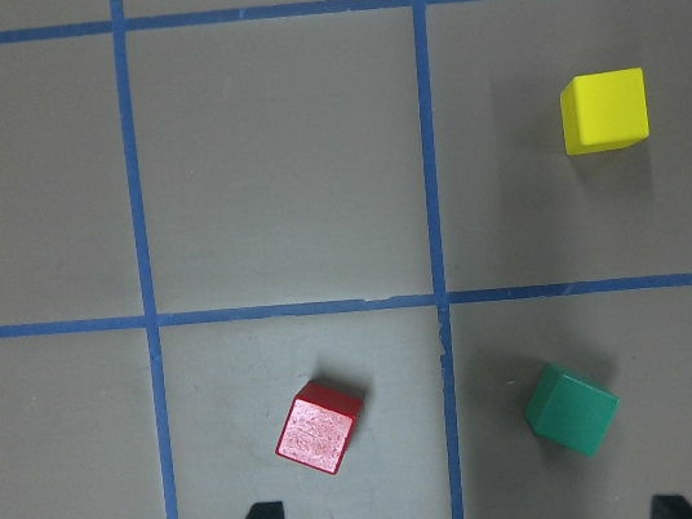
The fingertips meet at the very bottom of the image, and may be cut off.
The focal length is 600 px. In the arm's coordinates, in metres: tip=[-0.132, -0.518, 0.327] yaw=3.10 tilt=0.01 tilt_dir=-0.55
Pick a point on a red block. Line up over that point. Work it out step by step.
Red block: pixel (319, 426)
Going straight down, the gripper lands at: (435, 324)
Offset right in the picture: about -0.090 m
Offset up in the picture: about -0.070 m
Picture right, in the arm's axes = (cos(yaw), sin(yaw)) = (cos(3.10), sin(3.10)) = (-0.999, 0.042)
Picture up, in the arm's axes = (-sin(yaw), cos(yaw)) = (-0.042, -0.999)
Move = offset right * picture right + offset up * picture up = -0.090 * (-0.999, 0.042) + (-0.070) * (-0.042, -0.999) = (0.093, 0.066) m
Target = tip + move = (-0.132, -0.518) + (0.093, 0.066) = (-0.039, -0.452) m
Distance to move = sqrt(0.093^2 + 0.066^2) = 0.114 m
Already lined up (within 0.02 m)? 0.114 >= 0.02, so no
